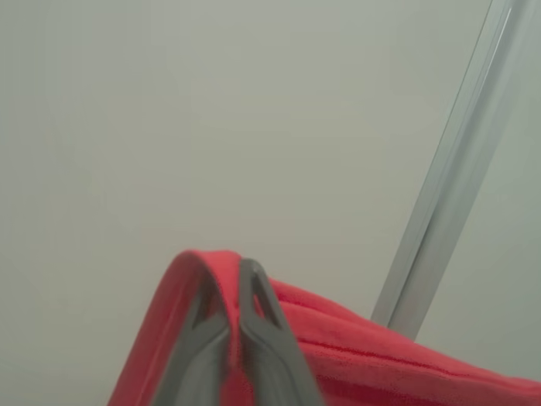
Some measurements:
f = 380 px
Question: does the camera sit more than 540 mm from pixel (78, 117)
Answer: no

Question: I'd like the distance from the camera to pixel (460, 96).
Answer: 422 mm

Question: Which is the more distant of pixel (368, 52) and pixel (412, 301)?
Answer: pixel (412, 301)

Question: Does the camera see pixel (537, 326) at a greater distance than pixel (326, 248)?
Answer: yes

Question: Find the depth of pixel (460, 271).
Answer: 478 mm

